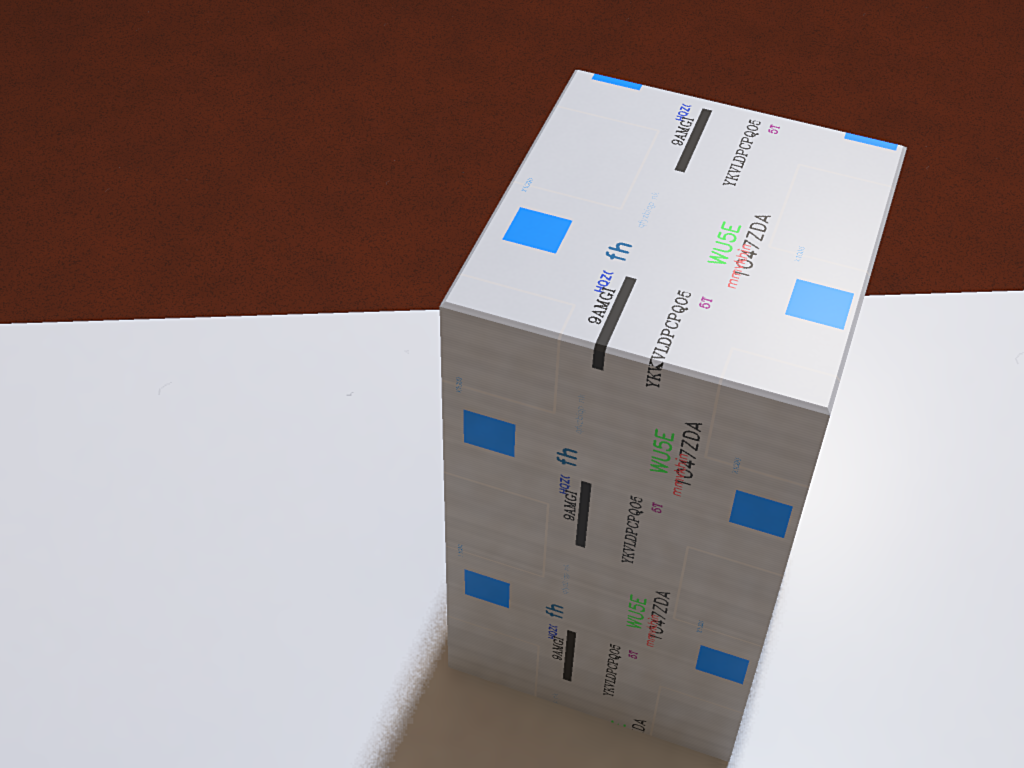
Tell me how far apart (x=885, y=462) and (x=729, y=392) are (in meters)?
0.159

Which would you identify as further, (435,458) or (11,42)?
(11,42)

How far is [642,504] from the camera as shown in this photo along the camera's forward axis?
260 millimetres

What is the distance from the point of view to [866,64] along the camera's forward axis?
1.601 metres

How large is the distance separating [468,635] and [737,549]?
0.081 metres

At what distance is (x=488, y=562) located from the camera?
293 mm

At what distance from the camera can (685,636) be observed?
0.286 meters

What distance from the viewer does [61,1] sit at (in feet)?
5.417

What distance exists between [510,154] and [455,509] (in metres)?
1.226

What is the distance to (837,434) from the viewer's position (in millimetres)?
382

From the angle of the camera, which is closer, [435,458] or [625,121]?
[625,121]

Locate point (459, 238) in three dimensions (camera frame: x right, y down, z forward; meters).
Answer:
(-0.052, -0.144, 1.390)

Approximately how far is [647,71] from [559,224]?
54.11 inches

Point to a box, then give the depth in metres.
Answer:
(647, 398), 0.239 metres

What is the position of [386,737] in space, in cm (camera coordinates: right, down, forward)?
(-2.9, 8.0, 31.9)

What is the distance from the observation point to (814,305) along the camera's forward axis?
0.242m

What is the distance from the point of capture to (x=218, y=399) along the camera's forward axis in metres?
0.386

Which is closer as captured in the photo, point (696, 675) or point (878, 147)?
point (878, 147)
